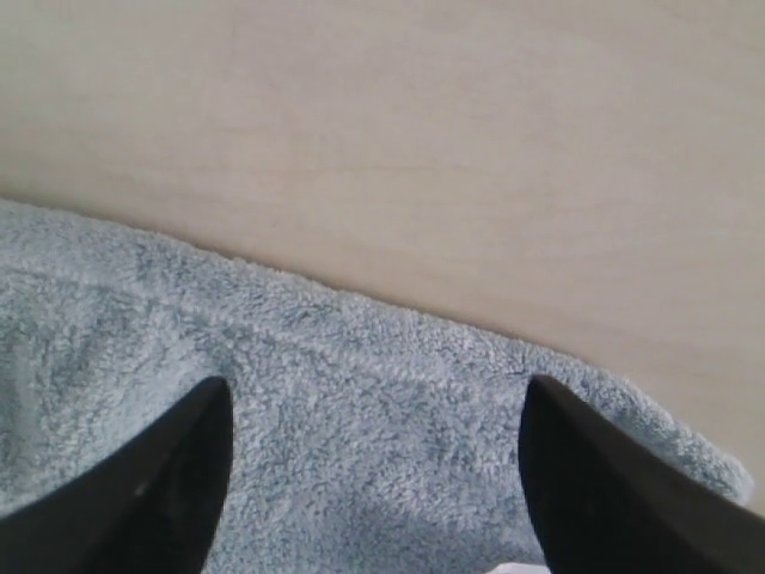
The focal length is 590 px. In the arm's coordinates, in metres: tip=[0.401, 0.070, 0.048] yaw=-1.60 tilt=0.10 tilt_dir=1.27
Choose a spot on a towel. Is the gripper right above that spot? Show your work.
Towel: pixel (378, 409)
Spot straight below the gripper: (393, 316)
Error right in the picture: about -0.004 m
Error up in the picture: about -0.031 m
Picture right, in the arm's axes = (cos(yaw), sin(yaw)) = (cos(-1.60), sin(-1.60)) = (-0.029, -1.000)
Picture up, in the arm's axes = (-sin(yaw), cos(yaw)) = (1.000, -0.029)
Move = error right * picture right + error up * picture up = -0.004 * (-0.029, -1.000) + (-0.031) * (1.000, -0.029) = (-0.031, 0.005) m
Target = tip + move = (0.401, 0.070) + (-0.031, 0.005) = (0.370, 0.075) m
Distance to move = sqrt((-0.031)^2 + 0.005^2) = 0.031 m
Lined up (within 0.02 m)? 0.031 >= 0.02, so no
